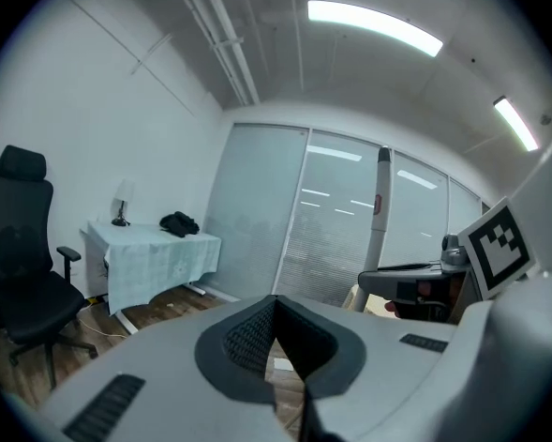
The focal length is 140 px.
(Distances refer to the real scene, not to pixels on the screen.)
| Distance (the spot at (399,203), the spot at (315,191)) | 1.06 m |
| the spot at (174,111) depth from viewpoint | 1.09 m |
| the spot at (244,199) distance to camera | 1.67 m |
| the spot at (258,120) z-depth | 1.72 m |
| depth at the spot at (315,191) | 1.56 m |
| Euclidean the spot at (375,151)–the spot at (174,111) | 2.35 m |
